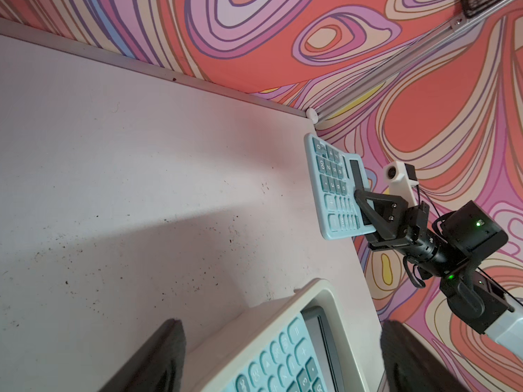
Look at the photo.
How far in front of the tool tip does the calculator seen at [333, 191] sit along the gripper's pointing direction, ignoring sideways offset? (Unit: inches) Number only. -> 7
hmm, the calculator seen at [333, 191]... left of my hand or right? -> right
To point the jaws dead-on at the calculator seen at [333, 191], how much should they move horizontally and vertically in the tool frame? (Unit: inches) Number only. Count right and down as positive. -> (2, 1)
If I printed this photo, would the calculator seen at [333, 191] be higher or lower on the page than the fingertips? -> higher
